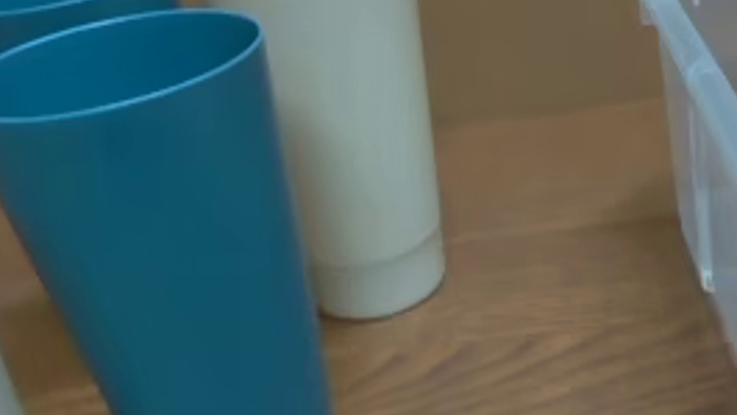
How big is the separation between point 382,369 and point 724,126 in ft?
0.665

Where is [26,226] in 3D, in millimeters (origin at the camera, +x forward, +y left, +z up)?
(272, 93, -6)

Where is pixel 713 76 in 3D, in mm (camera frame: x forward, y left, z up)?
(273, -109, 42)

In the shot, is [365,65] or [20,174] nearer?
[20,174]

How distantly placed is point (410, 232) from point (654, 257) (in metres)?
0.123

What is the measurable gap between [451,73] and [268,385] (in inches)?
13.71

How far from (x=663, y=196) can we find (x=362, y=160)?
0.189 meters

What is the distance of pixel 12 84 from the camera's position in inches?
12.01

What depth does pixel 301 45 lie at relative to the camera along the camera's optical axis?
35.8 centimetres

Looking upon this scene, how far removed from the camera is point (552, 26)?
1.922ft

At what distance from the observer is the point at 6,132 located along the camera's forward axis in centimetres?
25.0

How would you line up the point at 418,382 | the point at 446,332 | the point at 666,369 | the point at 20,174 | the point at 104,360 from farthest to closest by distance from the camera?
the point at 446,332
the point at 418,382
the point at 666,369
the point at 104,360
the point at 20,174

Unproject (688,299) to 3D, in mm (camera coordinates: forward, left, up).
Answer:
(395, -146, -42)

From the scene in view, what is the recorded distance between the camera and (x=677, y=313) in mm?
388

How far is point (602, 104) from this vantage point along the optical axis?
1.973 ft

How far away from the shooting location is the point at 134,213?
260 millimetres

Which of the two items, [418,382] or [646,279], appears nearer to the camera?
[418,382]

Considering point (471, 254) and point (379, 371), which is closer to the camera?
point (379, 371)

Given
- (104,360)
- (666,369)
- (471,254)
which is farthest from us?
(471,254)

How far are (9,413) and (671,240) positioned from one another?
0.309 meters

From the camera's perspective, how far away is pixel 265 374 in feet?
0.997

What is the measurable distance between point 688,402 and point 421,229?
5.68 inches

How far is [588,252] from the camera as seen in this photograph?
0.447 m
